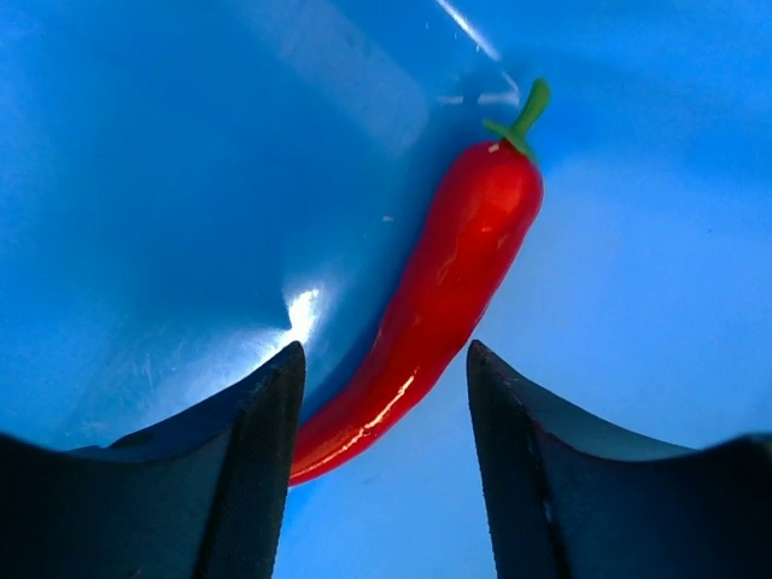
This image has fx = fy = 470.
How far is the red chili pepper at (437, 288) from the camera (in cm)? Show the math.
Actual size ≈ 14.1 cm
Edge pixels: (337, 465), (548, 96)
Size in the image = √((548 - 337)² + (465 - 96)²) = 425 px
Distance = focal length · actual size / size in the image = 470 · 14.1 / 425 = 15.6 cm
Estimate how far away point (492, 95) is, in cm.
15.1
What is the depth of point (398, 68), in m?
0.14
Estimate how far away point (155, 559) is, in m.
0.06
